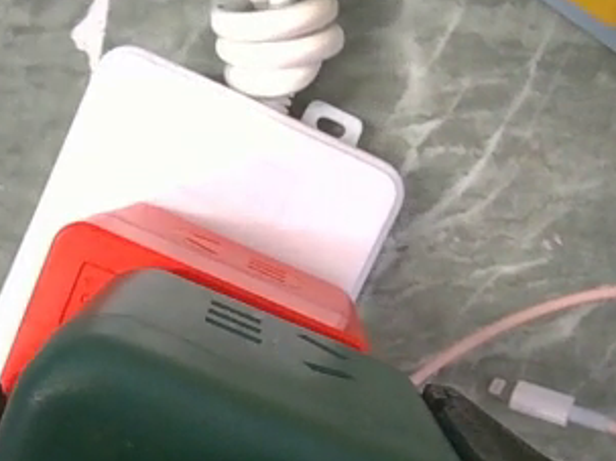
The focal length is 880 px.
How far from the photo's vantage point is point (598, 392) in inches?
9.00

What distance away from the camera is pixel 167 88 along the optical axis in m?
0.214

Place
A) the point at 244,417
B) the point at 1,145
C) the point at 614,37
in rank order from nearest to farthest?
the point at 244,417 → the point at 614,37 → the point at 1,145

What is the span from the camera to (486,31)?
237 millimetres

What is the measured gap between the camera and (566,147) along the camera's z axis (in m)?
0.232

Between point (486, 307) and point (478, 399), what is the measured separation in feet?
0.079

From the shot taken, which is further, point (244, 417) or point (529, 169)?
point (529, 169)

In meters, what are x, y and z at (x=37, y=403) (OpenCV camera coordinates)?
(-0.029, 0.019, 0.092)

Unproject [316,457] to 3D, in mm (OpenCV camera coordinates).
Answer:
(1, 25, 95)

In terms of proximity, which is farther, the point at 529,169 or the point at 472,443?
the point at 529,169

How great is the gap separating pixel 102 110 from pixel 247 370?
0.411ft

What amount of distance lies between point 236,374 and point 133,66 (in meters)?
0.130

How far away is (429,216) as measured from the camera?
0.237 m

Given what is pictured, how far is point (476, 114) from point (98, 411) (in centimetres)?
16.6

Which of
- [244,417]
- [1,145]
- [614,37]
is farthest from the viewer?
[1,145]

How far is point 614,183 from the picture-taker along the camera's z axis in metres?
0.230

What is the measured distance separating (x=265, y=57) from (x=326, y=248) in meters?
0.050

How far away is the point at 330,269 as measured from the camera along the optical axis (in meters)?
0.212

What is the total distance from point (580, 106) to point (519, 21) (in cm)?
2.7

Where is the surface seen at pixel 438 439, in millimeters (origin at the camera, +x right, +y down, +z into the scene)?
(16, 26, 110)

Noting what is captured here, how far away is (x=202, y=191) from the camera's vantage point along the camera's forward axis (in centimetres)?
21.2

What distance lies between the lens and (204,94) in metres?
0.215
